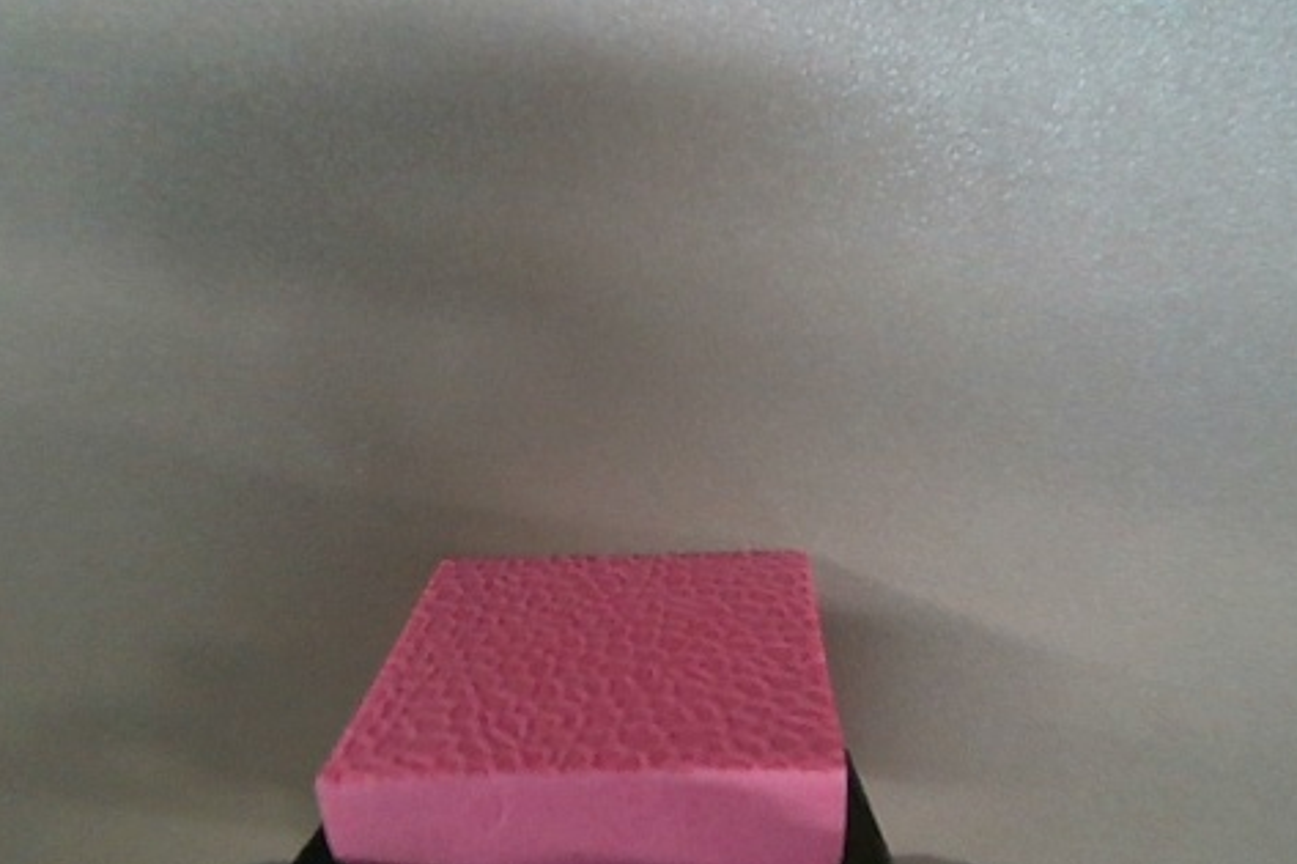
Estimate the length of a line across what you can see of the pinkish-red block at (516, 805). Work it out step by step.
Physical size ~ 5.9 cm
Edges: (322, 805), (843, 805)
Size in pixels = 843 - 322 = 521 px
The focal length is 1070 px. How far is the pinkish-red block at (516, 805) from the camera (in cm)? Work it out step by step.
Depth = focal length * physical size / size in pixels = 1070 * 5.9 / 521 = 12.1 cm
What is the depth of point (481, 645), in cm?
14.5
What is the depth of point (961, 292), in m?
0.155
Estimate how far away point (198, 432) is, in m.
0.168
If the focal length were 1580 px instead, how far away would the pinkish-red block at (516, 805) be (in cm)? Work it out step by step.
Depth = focal length * physical size / size in pixels = 1580 * 5.9 / 521 = 17.9 cm
